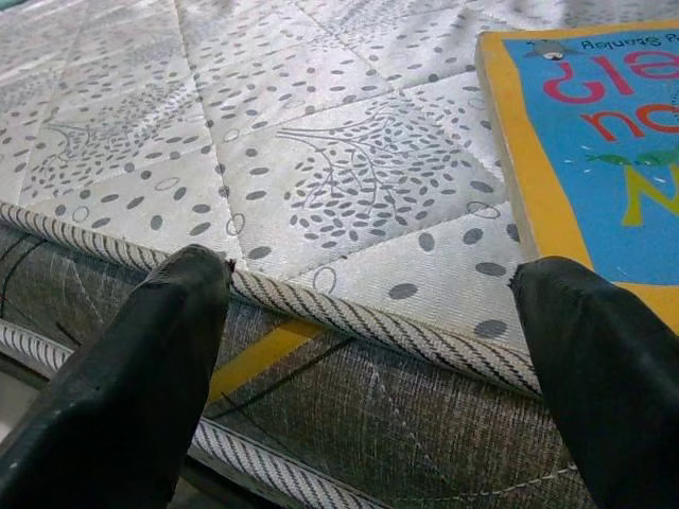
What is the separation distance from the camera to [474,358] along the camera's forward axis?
0.371 feet

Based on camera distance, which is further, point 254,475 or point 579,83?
point 579,83

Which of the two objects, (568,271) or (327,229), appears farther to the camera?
(327,229)

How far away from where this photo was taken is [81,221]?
0.192 m

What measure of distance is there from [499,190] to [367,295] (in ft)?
0.217

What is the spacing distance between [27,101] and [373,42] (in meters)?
0.253

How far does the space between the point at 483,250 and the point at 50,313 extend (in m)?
0.193

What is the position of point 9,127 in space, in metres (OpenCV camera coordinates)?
(-0.217, -0.080, 0.281)

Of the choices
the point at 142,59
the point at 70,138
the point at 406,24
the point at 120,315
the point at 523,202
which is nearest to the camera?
the point at 120,315

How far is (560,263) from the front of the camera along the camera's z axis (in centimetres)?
9.2

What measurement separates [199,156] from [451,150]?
12.0 centimetres

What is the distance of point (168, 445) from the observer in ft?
0.228

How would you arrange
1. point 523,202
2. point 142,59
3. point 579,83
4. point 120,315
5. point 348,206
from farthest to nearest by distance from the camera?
point 142,59 → point 579,83 → point 348,206 → point 523,202 → point 120,315

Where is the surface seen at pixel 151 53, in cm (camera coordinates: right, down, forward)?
(-15.1, -15.6, 34.1)

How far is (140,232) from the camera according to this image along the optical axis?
0.178 meters

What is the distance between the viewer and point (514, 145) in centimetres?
16.5

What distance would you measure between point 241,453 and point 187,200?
10.6 centimetres

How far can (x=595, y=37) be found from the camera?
0.724ft

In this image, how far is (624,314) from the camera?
7.0 cm

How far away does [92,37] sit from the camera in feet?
1.343

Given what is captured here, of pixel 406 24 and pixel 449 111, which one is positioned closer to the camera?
pixel 449 111

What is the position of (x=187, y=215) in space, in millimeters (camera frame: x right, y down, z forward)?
(-64, -14, 180)

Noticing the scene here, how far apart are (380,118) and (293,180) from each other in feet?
0.193
